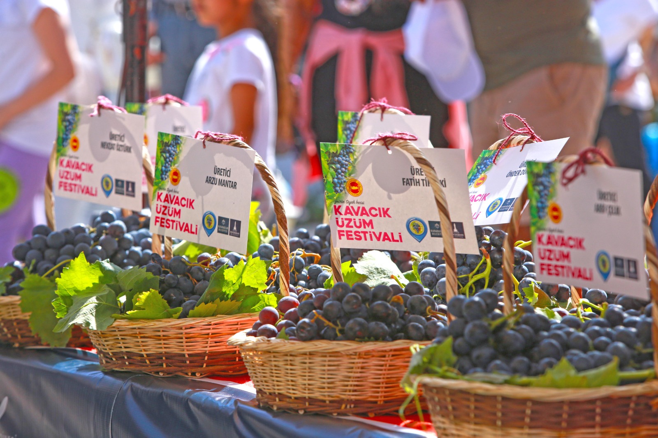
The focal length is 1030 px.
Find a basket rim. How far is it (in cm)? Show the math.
Position in the image: (313, 346)
Edges: (226, 342), (426, 344)
Span in pixels = sqrt((426 - 226)^2 + (344 - 342)^2) = 200 px
Actual span ≈ 19.2 cm
Distance from the camera = focal length * actual span / span in pixels = 1030 * 19.2 / 200 = 98.9 cm
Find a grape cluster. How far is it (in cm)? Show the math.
Position in the image: (353, 315)
Edges: (255, 323), (446, 309)
Span in pixels = sqrt((446 - 255)^2 + (323 - 309)^2) = 192 px
Actual span ≈ 18.9 cm
Distance from the camera = focal length * actual span / span in pixels = 1030 * 18.9 / 192 = 101.4 cm
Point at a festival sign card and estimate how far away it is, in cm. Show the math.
Position in the image: (394, 198)
Edges: (324, 182), (470, 216)
Span in pixels = sqrt((470 - 324)^2 + (216 - 182)^2) = 150 px
Actual span ≈ 15.9 cm
Distance from the camera = focal length * actual span / span in pixels = 1030 * 15.9 / 150 = 109.2 cm
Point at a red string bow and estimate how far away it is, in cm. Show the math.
Position in the image: (381, 108)
Edges: (352, 132), (407, 108)
Span in pixels = sqrt((407 - 352)^2 + (132 - 108)^2) = 60 px
Actual span ≈ 7.9 cm
Distance from the camera = focal length * actual span / span in pixels = 1030 * 7.9 / 60 = 135.6 cm
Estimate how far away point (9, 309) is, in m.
1.293
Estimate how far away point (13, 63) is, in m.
1.960
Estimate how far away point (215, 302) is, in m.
1.130
